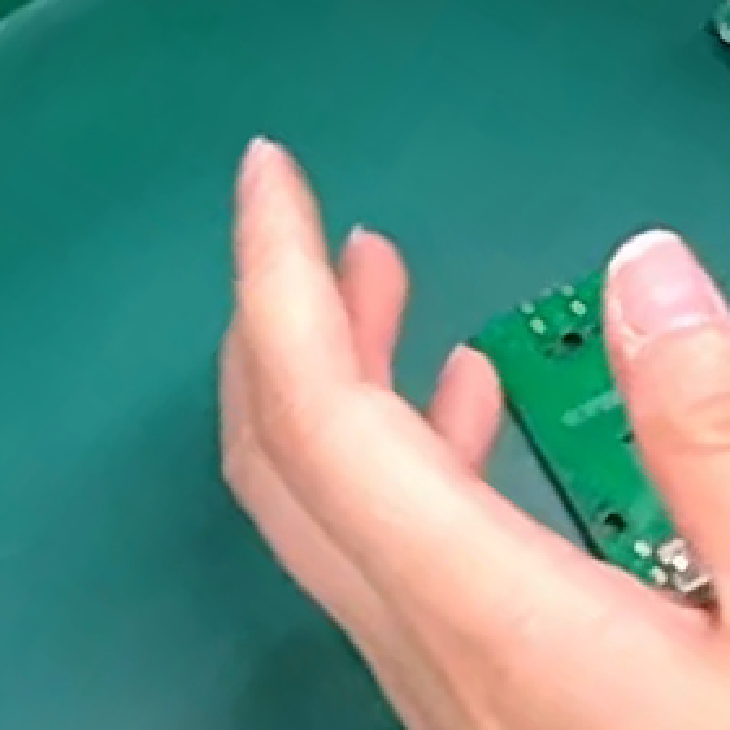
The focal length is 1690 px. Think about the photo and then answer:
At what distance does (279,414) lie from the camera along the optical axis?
0.218 m

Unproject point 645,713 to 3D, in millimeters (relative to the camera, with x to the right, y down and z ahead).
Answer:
(31, 39, 198)

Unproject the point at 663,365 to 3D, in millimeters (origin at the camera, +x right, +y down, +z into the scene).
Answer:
(38, 0, 221)

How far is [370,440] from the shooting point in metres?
0.214

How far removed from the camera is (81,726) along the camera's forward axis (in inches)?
12.06

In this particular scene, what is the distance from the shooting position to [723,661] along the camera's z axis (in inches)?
8.02

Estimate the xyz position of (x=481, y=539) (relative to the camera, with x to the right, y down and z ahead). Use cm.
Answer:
(1.4, 2.1, 20.9)

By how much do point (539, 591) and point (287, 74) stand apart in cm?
18.3

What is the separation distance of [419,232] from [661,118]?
5.9 centimetres

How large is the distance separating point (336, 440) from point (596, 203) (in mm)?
158

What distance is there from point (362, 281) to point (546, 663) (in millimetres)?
100

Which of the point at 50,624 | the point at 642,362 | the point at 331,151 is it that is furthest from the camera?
the point at 331,151

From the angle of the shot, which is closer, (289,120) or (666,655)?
(666,655)

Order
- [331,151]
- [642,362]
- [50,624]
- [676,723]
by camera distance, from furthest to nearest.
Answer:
[331,151]
[50,624]
[642,362]
[676,723]

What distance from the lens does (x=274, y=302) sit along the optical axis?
8.84 inches

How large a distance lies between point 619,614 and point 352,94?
0.182m

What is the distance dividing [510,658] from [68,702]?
12.9 centimetres

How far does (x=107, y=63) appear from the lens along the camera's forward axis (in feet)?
1.169

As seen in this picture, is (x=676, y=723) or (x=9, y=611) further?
(x=9, y=611)

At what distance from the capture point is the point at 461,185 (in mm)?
358

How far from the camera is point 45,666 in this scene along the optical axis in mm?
310

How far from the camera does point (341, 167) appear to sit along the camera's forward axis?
0.358 meters
